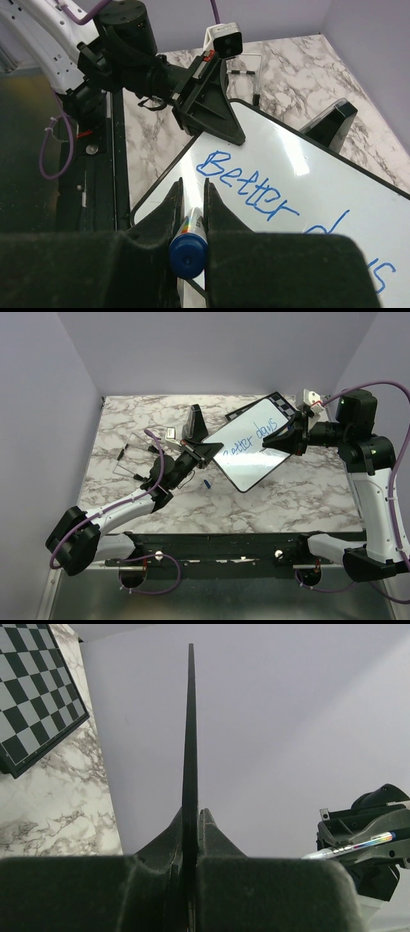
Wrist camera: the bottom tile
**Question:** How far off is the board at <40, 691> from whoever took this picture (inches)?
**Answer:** Close to 17.8 in.

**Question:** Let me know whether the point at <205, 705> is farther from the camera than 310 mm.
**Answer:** yes

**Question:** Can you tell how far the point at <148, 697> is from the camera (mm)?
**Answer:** Estimated at 743 mm.

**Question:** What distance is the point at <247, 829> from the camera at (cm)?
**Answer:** Depth: 71.9 cm.

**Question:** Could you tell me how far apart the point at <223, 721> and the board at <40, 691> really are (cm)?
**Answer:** approx 44.9 cm

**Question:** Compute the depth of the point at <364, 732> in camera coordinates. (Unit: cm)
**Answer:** It's 69.9 cm away.

